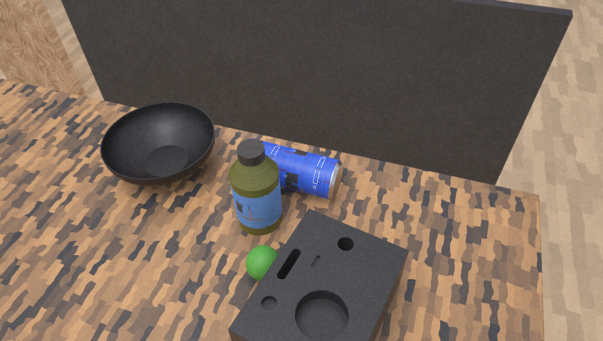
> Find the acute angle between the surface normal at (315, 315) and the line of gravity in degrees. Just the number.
0
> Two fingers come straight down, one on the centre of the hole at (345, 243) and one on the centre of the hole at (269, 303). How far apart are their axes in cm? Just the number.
10.1
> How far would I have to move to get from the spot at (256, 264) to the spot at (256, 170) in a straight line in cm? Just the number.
10.3
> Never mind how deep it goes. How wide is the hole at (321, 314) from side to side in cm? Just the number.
5.0
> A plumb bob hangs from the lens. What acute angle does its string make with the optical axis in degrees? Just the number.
43
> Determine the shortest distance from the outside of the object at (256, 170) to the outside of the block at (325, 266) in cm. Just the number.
4.5
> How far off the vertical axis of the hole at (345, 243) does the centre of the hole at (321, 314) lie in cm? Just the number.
8.2
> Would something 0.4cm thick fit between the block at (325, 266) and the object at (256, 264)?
Yes
